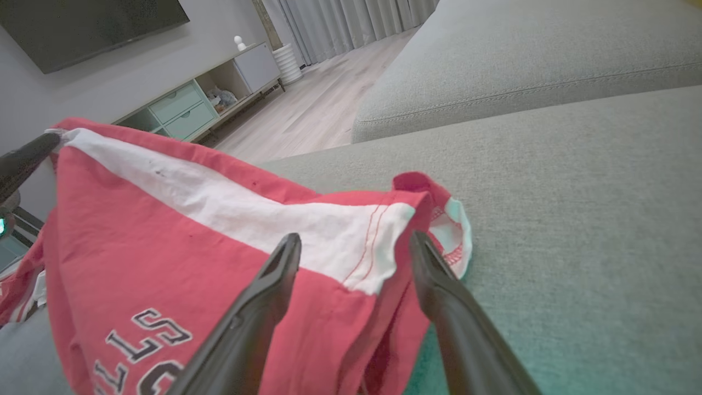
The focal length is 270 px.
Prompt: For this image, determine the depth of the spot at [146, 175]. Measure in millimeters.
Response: 179 mm

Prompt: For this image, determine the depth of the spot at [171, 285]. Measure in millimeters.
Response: 134 mm

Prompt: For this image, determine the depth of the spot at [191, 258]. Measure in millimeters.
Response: 146 mm

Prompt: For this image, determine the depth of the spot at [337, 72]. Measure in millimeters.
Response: 2658 mm

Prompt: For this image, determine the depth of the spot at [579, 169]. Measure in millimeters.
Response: 157 mm

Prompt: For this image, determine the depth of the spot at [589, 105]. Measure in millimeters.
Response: 218 mm

